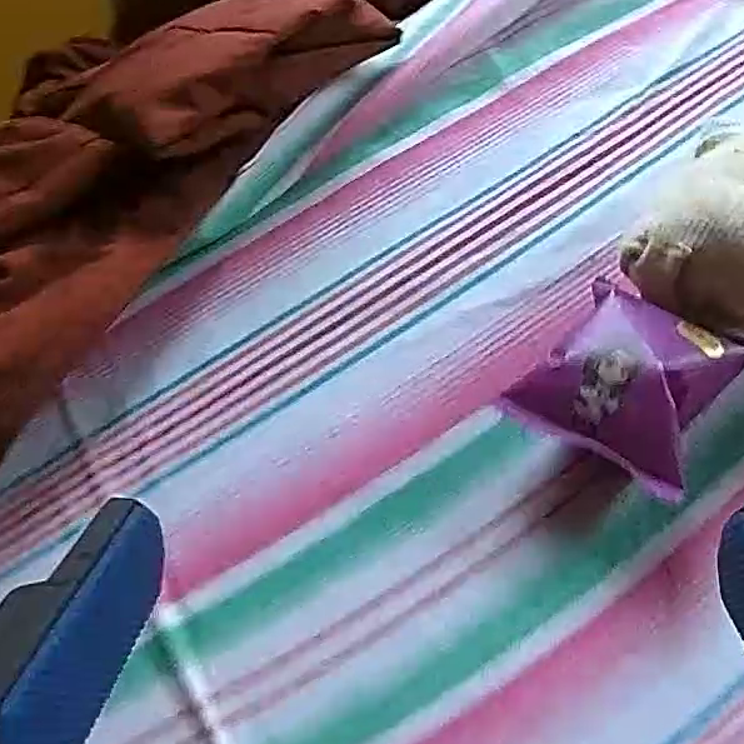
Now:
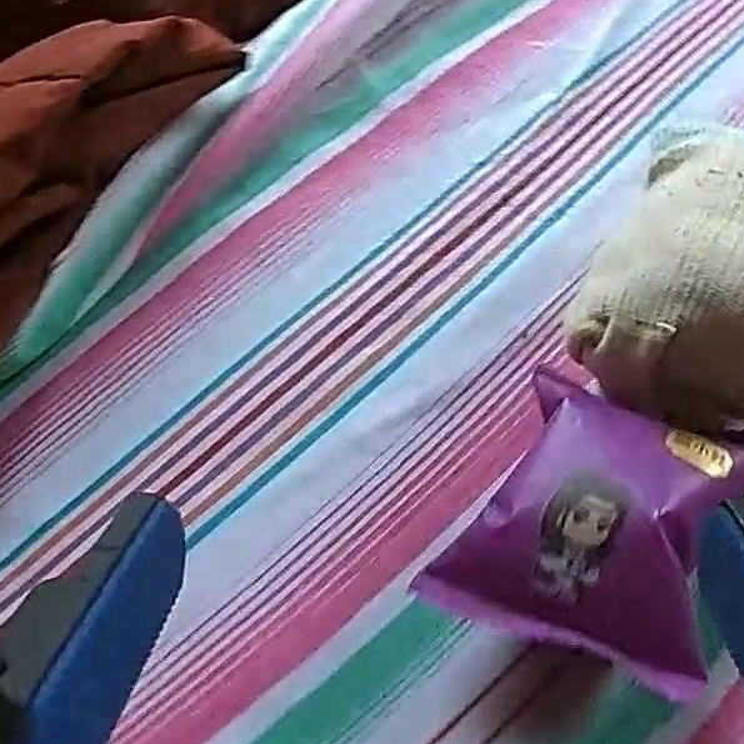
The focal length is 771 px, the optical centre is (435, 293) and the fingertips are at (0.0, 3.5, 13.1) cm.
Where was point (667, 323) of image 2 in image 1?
[685, 246]
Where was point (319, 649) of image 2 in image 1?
[417, 452]
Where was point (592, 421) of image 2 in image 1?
[628, 307]
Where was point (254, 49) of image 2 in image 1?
[405, 28]
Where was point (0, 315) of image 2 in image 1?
[193, 203]
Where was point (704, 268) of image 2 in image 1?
[716, 212]
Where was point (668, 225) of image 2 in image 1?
[696, 183]
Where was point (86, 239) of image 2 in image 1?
[266, 156]
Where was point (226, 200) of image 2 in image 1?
[375, 141]
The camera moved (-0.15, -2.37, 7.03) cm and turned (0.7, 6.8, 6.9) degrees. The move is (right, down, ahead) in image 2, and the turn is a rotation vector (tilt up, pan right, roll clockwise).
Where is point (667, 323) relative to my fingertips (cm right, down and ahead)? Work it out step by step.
Same point in image 1: (685, 246)
Lens distortion: small
Without the rotation = (685, 246) rotated by (-0.7, -6.8, -6.9) degrees = (581, 233)
Disparity in y = 233 - 323 = -90 px
Pixels from centre = 233 - 293 = -60 px
Depth = (focal length * move down - pixels from centre * move ahead) / disparity = (771 * (-2.37) - (-60) * 7.03) / (-90) = (-1827.27 - (-421.8)) / (-90) = -1405.47 / (-90) = 15.6 cm
Right of the camera ~ 4.9 cm
Down from the camera ~ 0.6 cm
Offset = (right, down, depth) - fingertips = (4.9, 0.6, 15.6) - (0.0, 3.5, 13.1) = (4.9, -2.9, 2.5) cm
Between the fingers? no
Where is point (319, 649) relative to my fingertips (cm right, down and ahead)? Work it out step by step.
Same point in image 1: (417, 452)
Lens distortion: too large to triangulate
Depth ~ 15.0 cm
Right of the camera ~ -2.5 cm
Down from the camera ~ 7.6 cm
Offset = (right, down, depth) - fingertips = (-2.5, 7.6, 15.0) - (0.0, 3.5, 13.1) = (-2.5, 4.1, 1.9) cm
Between the fingers? no
